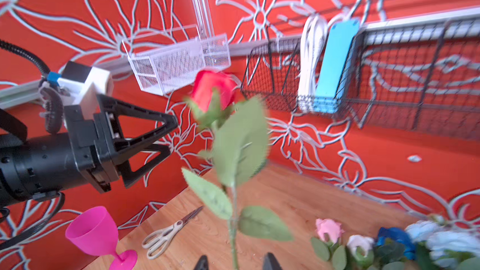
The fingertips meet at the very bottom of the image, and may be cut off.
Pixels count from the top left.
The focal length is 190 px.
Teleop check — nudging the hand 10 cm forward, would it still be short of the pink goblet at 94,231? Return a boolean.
true
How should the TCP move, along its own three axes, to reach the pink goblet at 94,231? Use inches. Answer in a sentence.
The hand-frame displacement from the fingertips to the pink goblet at 94,231 is 11.9 in to the left, 9.0 in down and 9.1 in forward.
